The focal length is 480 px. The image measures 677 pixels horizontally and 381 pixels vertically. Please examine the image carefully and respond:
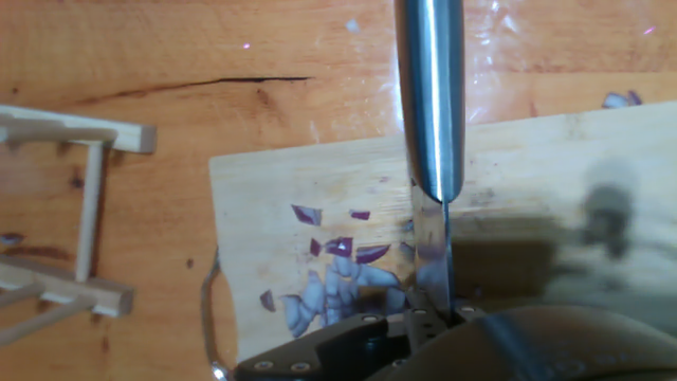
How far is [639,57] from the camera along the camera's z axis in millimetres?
300

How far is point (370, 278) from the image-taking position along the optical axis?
0.32 m

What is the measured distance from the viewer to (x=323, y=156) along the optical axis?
321mm

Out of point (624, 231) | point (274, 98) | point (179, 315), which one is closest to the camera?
point (624, 231)

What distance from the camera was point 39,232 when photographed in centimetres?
37.7

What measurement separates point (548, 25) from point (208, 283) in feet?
0.96

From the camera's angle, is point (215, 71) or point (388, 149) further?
point (215, 71)

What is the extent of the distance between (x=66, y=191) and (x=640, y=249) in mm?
405

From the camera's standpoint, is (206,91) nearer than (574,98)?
No

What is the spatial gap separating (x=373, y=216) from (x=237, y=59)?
0.15 m

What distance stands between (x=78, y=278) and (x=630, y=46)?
412 millimetres

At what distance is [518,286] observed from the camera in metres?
0.31

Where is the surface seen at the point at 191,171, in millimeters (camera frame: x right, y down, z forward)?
(-113, -15, 354)

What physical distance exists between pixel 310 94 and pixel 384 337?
0.758 ft

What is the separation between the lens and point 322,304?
0.32 metres

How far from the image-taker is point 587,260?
29.9 cm

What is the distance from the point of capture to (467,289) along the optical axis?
31.2cm

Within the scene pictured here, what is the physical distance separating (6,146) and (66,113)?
0.06 meters

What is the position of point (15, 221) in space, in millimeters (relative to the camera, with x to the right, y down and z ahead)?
(-261, 23, 380)

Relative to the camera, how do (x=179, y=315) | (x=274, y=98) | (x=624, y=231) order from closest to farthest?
(x=624, y=231)
(x=274, y=98)
(x=179, y=315)

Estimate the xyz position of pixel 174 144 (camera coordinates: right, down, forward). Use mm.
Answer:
(-127, -36, 355)

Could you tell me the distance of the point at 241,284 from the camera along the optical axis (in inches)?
13.21

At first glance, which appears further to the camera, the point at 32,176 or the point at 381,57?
the point at 32,176
